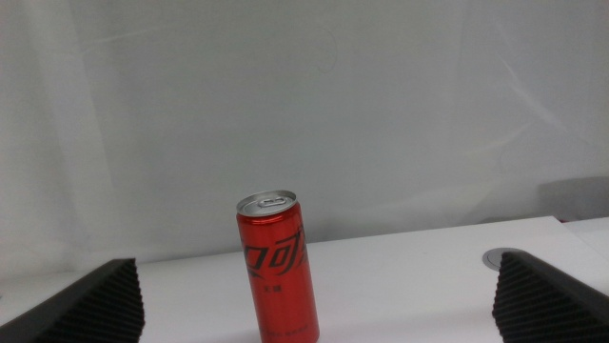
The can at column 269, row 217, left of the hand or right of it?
left

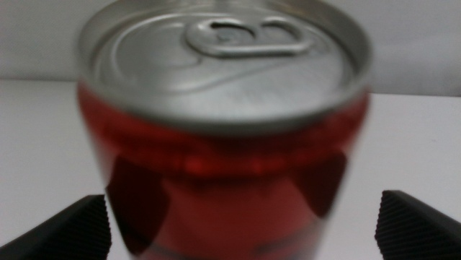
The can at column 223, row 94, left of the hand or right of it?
left

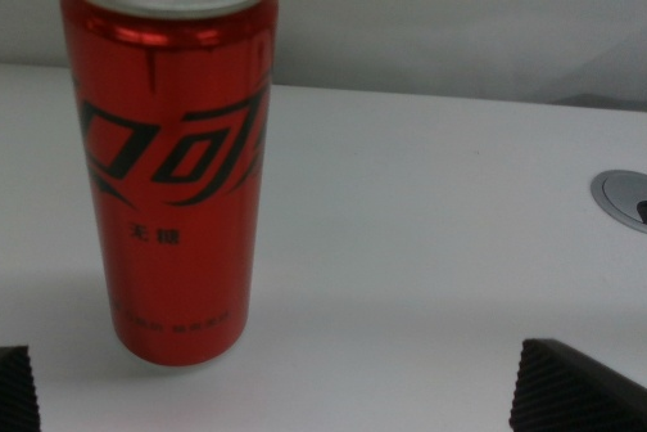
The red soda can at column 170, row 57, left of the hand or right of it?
left

